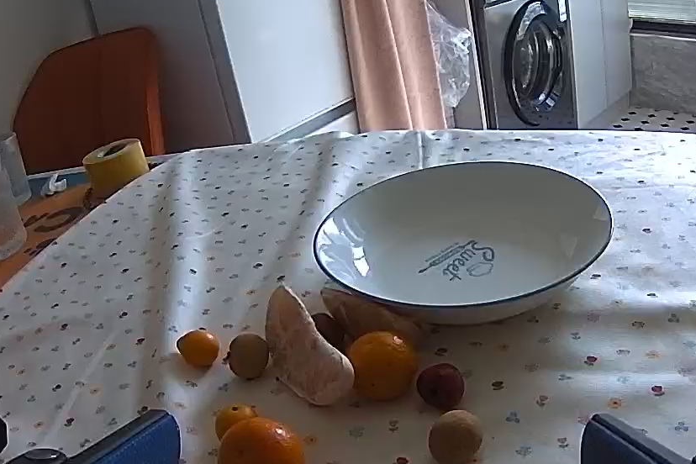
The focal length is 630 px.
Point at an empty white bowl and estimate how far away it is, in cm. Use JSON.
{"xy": [570, 208], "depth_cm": 44.9}
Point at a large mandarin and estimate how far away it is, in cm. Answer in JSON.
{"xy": [261, 458], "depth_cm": 28.5}
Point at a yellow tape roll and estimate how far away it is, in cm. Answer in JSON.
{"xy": [115, 165], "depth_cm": 73.0}
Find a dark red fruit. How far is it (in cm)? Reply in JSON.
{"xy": [440, 386], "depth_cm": 32.9}
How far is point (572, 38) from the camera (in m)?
2.224
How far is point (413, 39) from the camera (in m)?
1.473
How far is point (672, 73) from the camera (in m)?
2.612
